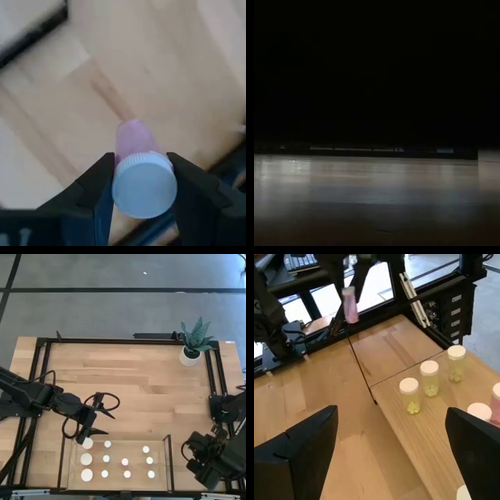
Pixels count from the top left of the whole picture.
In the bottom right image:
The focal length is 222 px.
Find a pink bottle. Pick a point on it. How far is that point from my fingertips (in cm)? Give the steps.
Where the fingertips would meet: at (393, 418), depth ≈ 11.0 cm
Pink bottle: at (350, 305), depth ≈ 40.9 cm
Forward = object depth - fingertip depth = 40.9 - 11.0 = 29.9 cm
Right of the fingertips ≈ -5.1 cm
Down from the fingertips ≈ -15.6 cm
Straight-line distance = sqrt(forward^2 + right^2 + down^2) = sqrt(29.9^2 + (-5.1)^2 + (-15.6)^2) = 34.1 cm
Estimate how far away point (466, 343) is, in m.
1.751
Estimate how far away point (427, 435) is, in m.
0.321
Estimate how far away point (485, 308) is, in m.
2.029
